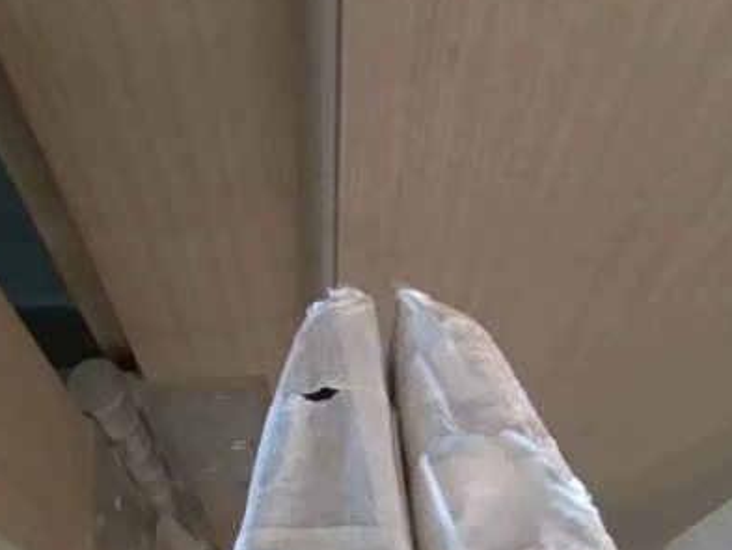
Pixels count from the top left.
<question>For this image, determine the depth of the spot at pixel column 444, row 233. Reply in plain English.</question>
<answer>Its depth is about 0.276 m.</answer>
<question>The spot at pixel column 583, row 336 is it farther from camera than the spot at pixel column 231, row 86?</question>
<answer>yep</answer>
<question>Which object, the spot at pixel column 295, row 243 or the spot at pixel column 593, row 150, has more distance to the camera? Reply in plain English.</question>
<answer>The spot at pixel column 295, row 243 is further away.</answer>
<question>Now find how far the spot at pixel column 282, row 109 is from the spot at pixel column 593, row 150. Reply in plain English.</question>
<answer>My estimate is 0.061 m.</answer>
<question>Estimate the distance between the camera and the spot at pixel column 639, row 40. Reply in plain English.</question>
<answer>Roughly 0.212 m from the viewpoint.</answer>
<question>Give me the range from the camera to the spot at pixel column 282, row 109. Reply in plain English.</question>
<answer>Roughly 0.242 m.</answer>
